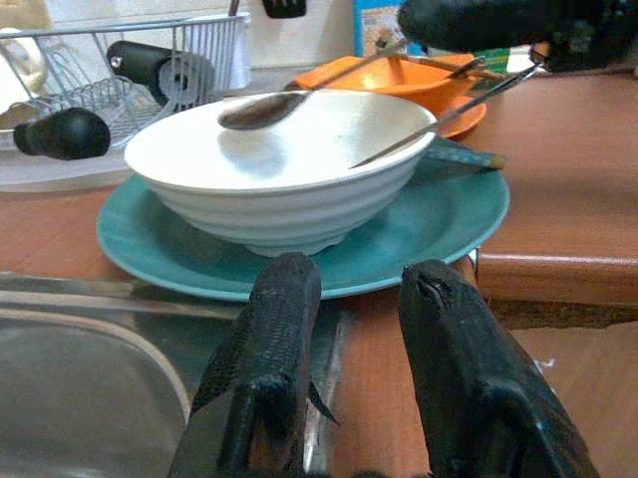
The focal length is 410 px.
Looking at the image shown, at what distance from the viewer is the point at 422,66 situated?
450mm

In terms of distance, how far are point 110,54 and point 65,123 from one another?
265 millimetres

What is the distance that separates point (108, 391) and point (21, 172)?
240mm

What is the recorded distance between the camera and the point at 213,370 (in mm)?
64

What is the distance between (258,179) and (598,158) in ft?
0.905

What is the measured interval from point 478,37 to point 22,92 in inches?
17.12

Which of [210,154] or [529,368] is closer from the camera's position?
[529,368]

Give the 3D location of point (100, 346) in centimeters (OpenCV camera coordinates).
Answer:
(-11.1, 5.2, 20.0)

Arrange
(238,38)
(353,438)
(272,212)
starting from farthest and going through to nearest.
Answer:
(238,38) > (272,212) > (353,438)

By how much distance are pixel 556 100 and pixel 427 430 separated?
0.528 metres

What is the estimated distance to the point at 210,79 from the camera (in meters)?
0.535

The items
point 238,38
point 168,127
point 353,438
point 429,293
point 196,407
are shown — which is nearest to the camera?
point 196,407

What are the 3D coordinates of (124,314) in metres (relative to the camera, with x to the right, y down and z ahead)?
(-0.098, 0.036, 0.198)

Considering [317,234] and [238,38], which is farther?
[238,38]

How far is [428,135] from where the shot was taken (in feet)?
0.576

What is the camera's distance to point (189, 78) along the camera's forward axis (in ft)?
1.572

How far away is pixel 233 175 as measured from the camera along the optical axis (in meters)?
0.264

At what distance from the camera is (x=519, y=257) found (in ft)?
0.746

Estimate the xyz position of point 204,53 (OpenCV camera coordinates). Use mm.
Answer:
(-150, -239, 510)

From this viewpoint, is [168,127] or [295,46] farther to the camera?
[295,46]

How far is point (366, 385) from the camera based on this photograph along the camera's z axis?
154 millimetres

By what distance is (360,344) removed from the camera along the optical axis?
172mm

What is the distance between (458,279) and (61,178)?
35.4cm
